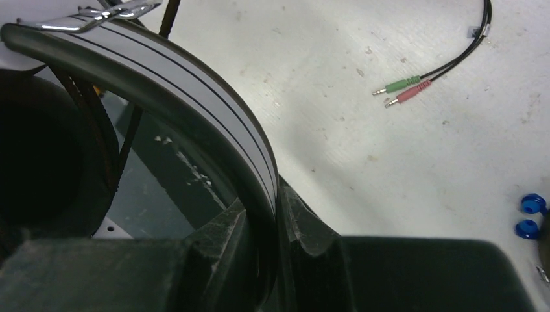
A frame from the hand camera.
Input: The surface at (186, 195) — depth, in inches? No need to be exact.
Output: It's roughly 17 inches from the lens.
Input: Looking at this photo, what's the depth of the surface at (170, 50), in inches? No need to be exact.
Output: Close to 4 inches.
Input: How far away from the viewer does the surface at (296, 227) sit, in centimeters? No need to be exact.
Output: Roughly 9 centimeters.
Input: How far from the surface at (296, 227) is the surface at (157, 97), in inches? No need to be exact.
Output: It's about 2 inches.
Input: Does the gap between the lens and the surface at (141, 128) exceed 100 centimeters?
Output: nope
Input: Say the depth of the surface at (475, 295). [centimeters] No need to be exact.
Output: Roughly 3 centimeters from the viewpoint.
